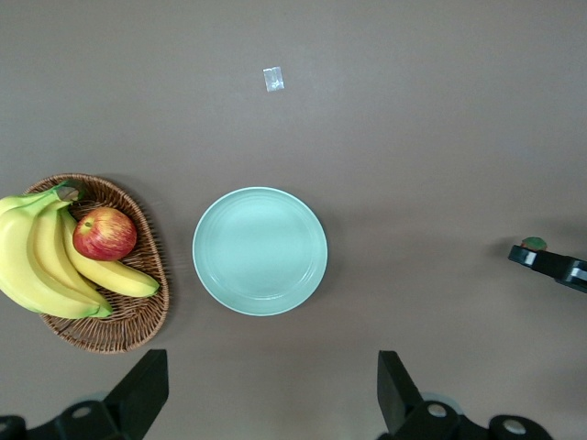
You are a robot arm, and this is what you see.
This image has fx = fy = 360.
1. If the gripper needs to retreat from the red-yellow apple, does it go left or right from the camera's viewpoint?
Right
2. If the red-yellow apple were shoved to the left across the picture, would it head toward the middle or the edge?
The edge
